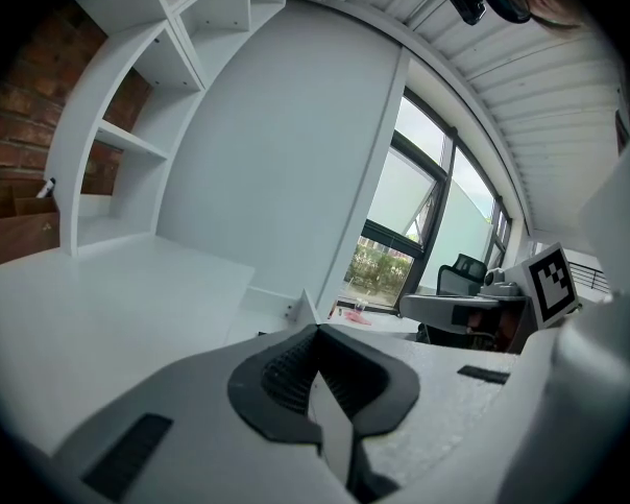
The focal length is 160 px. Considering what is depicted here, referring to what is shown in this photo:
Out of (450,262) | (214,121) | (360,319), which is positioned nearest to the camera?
(214,121)

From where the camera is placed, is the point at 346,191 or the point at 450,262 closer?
the point at 346,191

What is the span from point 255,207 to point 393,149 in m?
1.338

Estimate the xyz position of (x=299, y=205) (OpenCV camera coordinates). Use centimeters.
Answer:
(-7.7, -24.1, 78.3)

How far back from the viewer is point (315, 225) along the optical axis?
82.7cm

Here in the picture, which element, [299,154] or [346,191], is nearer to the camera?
[299,154]

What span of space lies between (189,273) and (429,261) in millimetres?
1949

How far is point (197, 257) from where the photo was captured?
0.403 meters

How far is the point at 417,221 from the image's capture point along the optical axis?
1.467m

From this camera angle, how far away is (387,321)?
1.296 metres

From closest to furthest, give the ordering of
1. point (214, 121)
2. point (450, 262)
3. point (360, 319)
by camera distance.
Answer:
1. point (214, 121)
2. point (360, 319)
3. point (450, 262)

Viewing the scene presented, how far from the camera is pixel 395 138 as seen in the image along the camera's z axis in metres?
1.095

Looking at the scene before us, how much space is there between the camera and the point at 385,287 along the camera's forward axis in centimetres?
148.1

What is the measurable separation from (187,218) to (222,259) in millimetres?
447

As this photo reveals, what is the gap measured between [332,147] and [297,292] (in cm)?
83.0

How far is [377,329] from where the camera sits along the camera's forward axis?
44.22 inches

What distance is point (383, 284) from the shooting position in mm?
1466

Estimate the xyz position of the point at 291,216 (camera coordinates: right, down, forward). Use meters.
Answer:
(-0.120, -0.181, 0.786)

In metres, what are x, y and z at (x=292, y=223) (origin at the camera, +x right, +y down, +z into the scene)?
(-0.115, -0.145, 0.795)

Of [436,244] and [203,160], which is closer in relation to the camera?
[203,160]

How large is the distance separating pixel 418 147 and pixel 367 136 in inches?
32.77

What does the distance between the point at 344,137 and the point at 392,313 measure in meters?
1.594

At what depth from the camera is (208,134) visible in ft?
1.931
